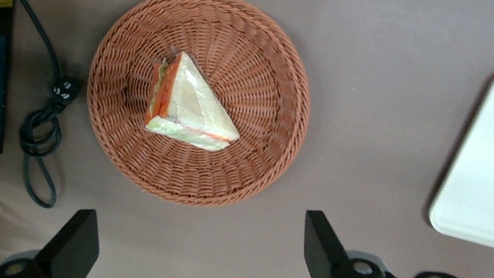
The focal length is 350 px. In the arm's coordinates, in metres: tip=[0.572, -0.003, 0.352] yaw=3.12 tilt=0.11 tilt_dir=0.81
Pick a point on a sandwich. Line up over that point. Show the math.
Sandwich: pixel (186, 105)
Going straight down, the gripper lands at: (237, 81)
Offset right in the image ≈ -0.056 m
Offset up in the image ≈ -0.013 m
Image right, in the arm's axes = (cos(yaw), sin(yaw)) = (cos(3.12), sin(3.12)) = (-1.000, 0.022)
Image up, in the arm's axes = (-sin(yaw), cos(yaw)) = (-0.022, -1.000)
Move = offset right × image right + offset up × image up = -0.056 × (-1.000, 0.022) + (-0.013) × (-0.022, -1.000) = (0.056, 0.012) m
Target = tip + move = (0.572, -0.003) + (0.056, 0.012) = (0.628, 0.009) m
Length of the move = √(0.056² + 0.012²) = 0.057 m
Lined up to begin with (within 0.02 m)? 0.057 ≥ 0.02, so no
